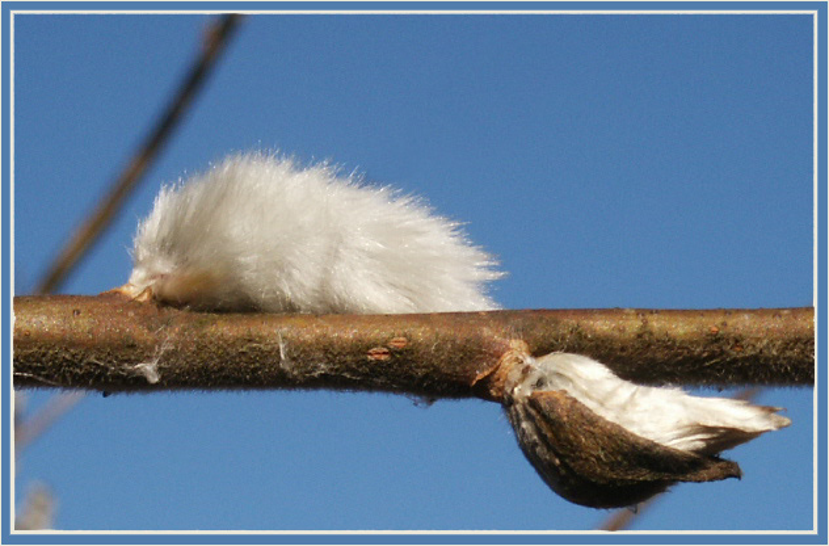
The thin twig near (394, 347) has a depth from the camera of 83 mm.
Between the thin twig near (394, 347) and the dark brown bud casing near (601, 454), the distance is 12 mm.
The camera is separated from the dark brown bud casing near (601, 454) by 79 mm.
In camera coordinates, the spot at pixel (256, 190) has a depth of 91 mm.
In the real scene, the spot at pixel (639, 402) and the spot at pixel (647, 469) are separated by 4 mm, point to point.
